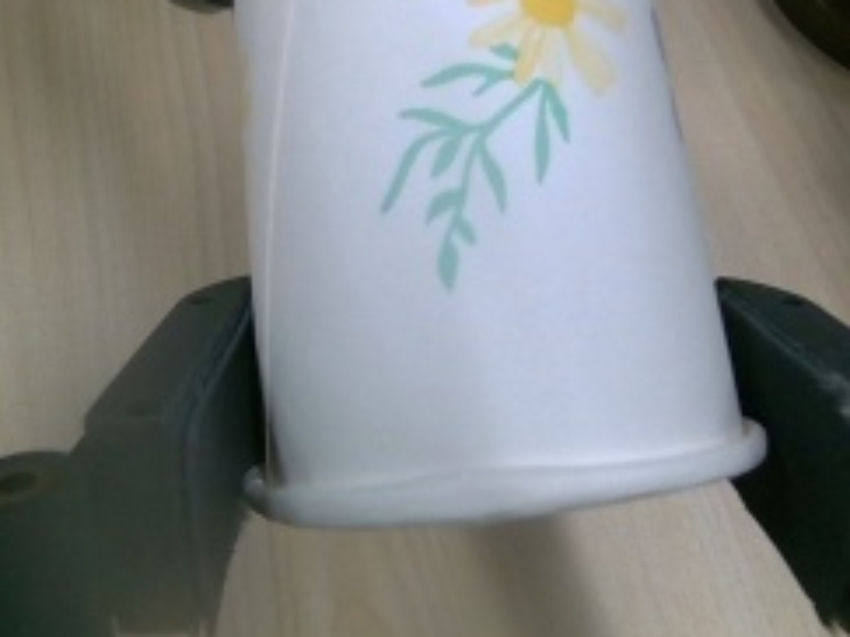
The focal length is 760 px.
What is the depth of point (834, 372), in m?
0.07
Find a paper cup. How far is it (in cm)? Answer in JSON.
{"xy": [487, 330], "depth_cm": 5.7}
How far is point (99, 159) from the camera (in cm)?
18.3
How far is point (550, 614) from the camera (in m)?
0.14
